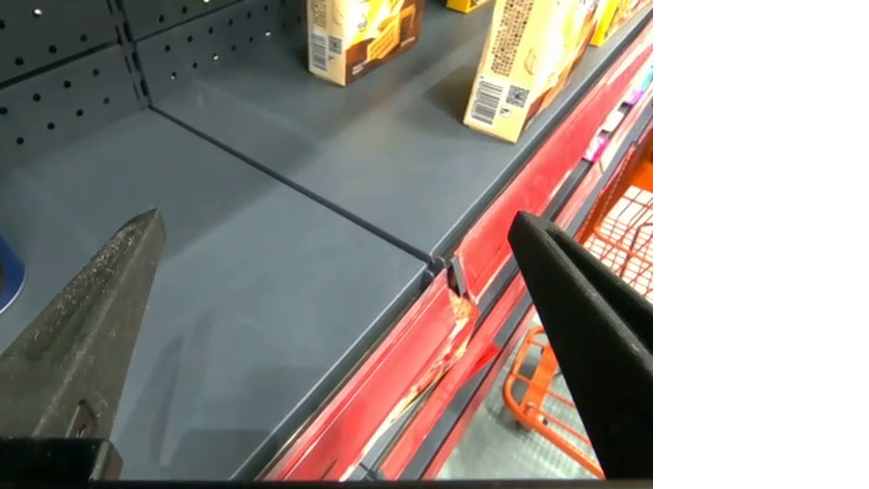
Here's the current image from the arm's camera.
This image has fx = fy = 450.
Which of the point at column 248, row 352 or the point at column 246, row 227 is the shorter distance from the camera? The point at column 248, row 352.
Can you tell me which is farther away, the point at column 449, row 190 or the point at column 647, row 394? The point at column 449, row 190.
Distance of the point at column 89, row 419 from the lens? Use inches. 3.0 in.
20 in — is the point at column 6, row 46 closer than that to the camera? Yes.
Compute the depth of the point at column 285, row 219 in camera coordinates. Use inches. 11.6 in.
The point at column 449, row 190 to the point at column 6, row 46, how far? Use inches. 12.6 in.
